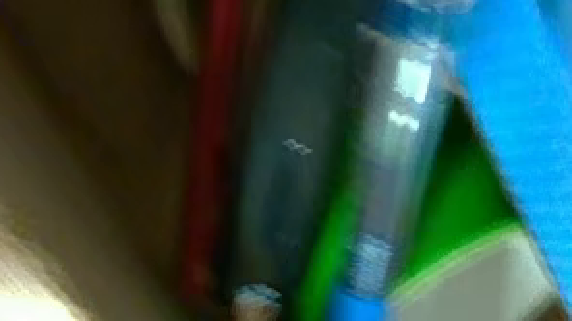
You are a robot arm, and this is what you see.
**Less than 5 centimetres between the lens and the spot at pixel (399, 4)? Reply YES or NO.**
NO

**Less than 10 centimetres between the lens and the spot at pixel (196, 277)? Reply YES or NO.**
NO

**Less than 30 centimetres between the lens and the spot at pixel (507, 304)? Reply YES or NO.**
YES

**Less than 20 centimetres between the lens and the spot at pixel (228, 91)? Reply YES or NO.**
YES

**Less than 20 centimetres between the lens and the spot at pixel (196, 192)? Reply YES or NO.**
YES

